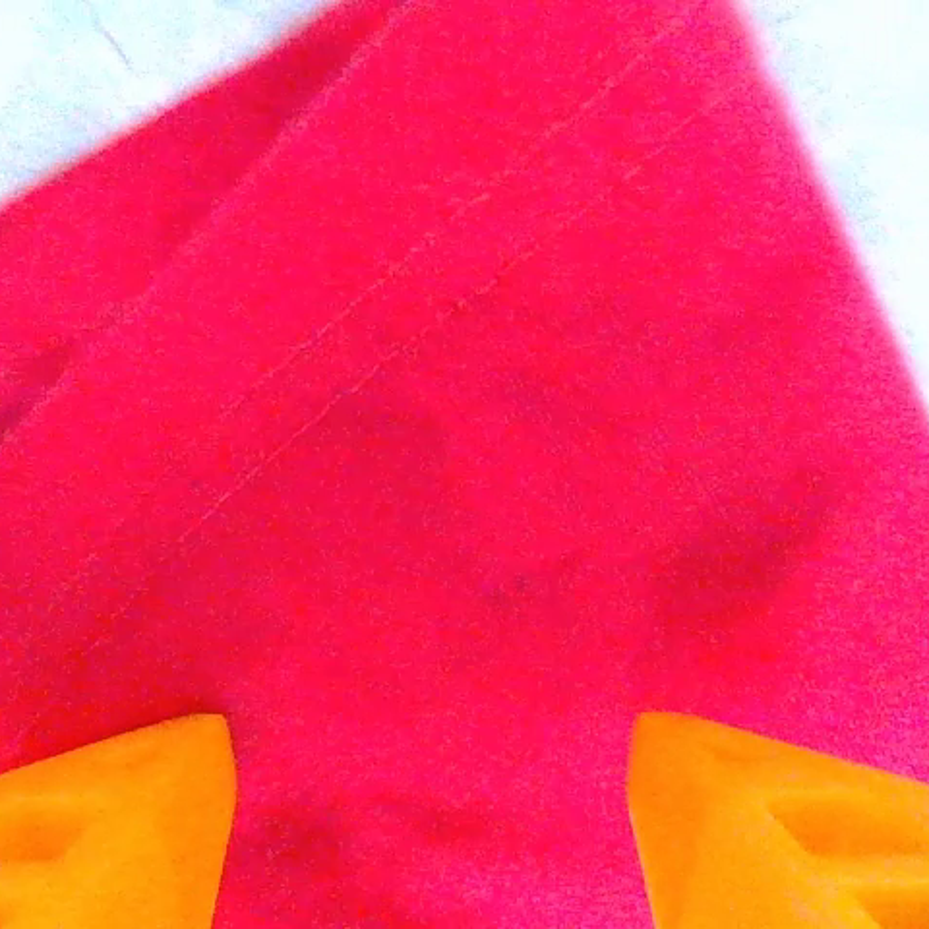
(1) Determine whether the red cloth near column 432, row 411 is within 8 centimetres of the end-effector fingertips. Write 1 for yes and 0 for no.
Solution: 1
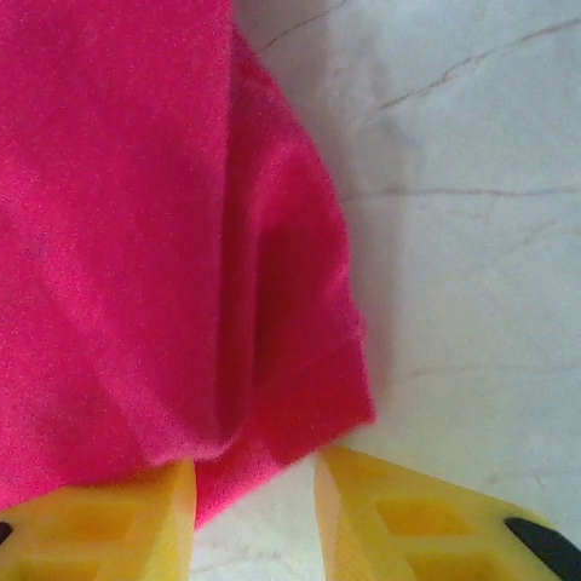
(2) Determine whether the red cloth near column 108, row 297 is within 2 centimetres of the end-effector fingertips. Write 1 for yes and 0 for no.
Solution: 0
